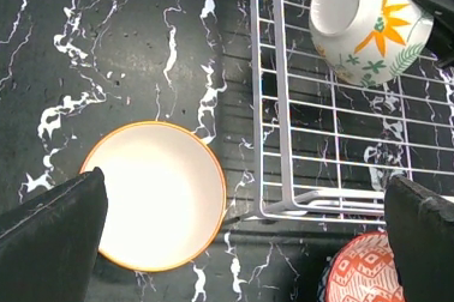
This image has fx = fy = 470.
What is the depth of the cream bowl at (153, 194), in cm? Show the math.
Actual size ≈ 11.0 cm
Edges: (141, 123), (174, 268)
Apparent size = √((174 - 141)² + (268 - 123)²) = 149 px
Distance from the camera = focal length × actual size / apparent size = 470 × 11.0 / 149 = 34.7 cm
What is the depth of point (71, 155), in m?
0.38
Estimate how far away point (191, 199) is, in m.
0.38
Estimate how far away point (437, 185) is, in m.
0.53
